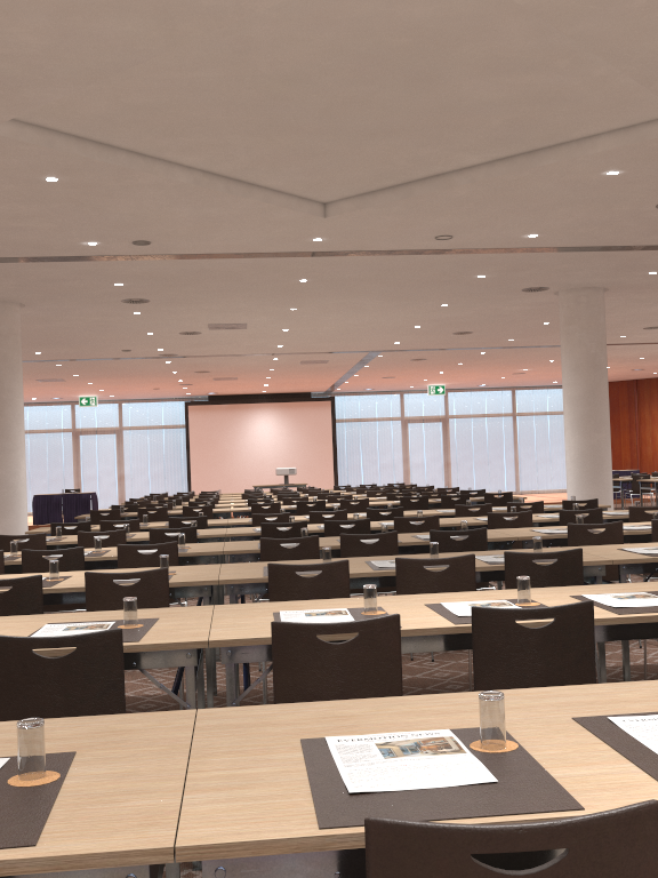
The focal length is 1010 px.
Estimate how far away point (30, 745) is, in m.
2.04
